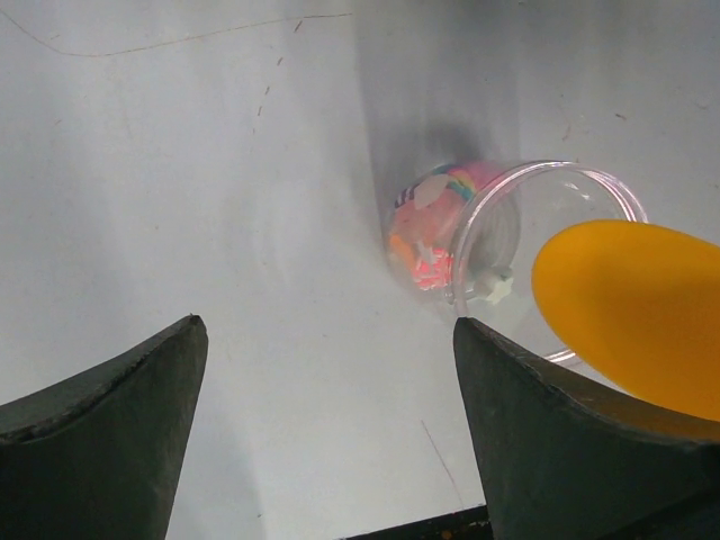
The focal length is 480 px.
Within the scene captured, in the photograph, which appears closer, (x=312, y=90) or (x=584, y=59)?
(x=312, y=90)

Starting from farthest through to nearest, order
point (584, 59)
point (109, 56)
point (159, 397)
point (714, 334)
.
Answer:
point (584, 59) > point (109, 56) > point (714, 334) > point (159, 397)

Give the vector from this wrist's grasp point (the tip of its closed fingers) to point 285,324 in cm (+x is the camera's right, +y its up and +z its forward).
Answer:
(-3.2, -1.3, 12.2)

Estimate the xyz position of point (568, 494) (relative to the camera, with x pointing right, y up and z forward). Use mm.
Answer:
(33, -36, 79)

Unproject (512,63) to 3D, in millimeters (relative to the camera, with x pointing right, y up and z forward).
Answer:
(83, 113, 269)

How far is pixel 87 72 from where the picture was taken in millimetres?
223

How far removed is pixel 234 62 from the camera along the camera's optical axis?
0.778 feet

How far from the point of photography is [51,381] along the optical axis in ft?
0.814

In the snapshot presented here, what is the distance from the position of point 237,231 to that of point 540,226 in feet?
0.581

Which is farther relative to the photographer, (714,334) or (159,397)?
(714,334)

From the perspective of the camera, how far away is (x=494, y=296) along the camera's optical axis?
28.2cm

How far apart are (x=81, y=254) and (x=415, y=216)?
0.172 meters

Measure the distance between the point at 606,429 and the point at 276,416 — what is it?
23.9 cm

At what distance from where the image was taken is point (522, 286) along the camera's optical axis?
30.0cm

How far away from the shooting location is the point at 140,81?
9.01 inches

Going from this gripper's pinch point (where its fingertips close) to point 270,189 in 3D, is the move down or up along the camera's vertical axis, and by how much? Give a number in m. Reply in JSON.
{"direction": "up", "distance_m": 0.061}

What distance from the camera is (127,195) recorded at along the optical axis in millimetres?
238

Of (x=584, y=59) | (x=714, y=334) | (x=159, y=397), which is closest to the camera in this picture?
(x=159, y=397)

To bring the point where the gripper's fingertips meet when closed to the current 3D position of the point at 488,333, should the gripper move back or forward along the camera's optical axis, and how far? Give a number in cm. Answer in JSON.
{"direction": "back", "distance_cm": 2.6}

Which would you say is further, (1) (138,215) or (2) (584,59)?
(2) (584,59)

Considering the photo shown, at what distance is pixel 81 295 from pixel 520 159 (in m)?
0.252

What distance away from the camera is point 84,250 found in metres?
0.239

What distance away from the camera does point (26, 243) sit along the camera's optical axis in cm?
23.2

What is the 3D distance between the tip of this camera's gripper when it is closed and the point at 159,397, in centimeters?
5.5

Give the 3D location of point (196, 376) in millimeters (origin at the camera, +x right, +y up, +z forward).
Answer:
(-47, -30, 136)

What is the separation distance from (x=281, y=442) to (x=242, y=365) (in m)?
0.056

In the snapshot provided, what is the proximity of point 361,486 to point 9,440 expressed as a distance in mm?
277
